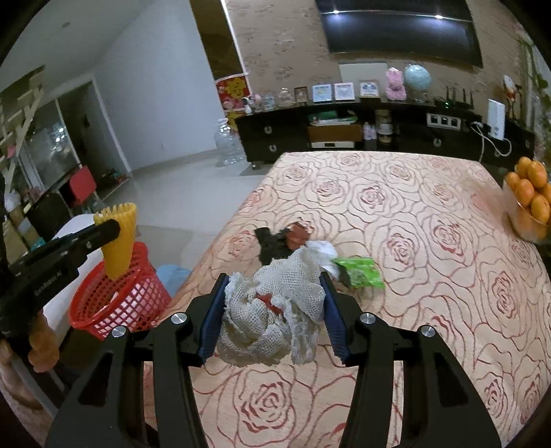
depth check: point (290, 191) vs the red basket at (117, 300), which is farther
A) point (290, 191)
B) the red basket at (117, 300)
A
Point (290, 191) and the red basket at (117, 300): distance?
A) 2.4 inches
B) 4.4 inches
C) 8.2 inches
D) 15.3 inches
D
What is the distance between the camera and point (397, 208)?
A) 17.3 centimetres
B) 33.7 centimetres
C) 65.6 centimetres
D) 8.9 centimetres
B
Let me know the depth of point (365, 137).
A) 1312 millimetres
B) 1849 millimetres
A
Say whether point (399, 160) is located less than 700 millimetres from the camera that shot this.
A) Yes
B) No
A
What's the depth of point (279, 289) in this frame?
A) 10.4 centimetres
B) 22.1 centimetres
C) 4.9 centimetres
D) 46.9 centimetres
A
